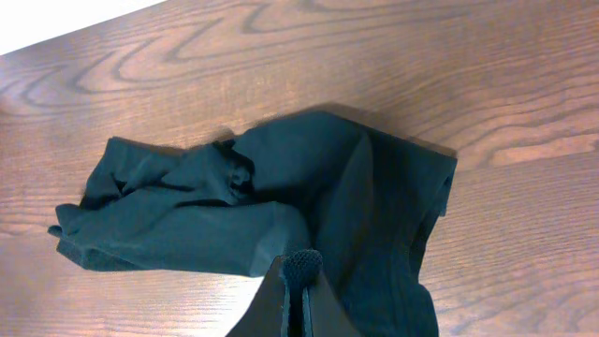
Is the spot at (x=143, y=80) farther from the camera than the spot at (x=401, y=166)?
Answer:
Yep.
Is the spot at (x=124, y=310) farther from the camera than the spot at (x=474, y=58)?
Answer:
Yep.
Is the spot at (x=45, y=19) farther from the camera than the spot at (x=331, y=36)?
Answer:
Yep.
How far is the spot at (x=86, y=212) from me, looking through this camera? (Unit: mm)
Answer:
About 442 mm.
